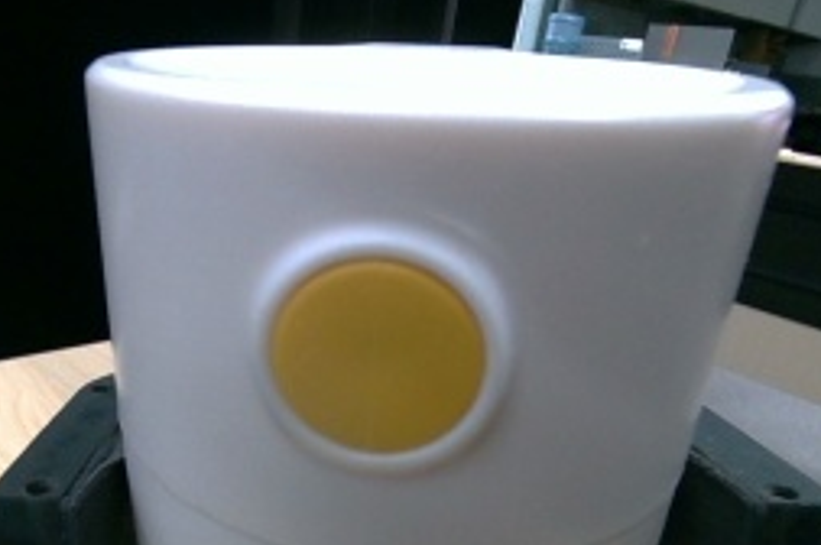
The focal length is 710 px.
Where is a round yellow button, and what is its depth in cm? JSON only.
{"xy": [374, 358], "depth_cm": 5.5}
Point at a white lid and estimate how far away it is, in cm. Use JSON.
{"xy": [433, 342], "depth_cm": 5.4}
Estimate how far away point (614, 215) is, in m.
0.052
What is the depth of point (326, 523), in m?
0.062
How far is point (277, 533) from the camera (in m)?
0.064
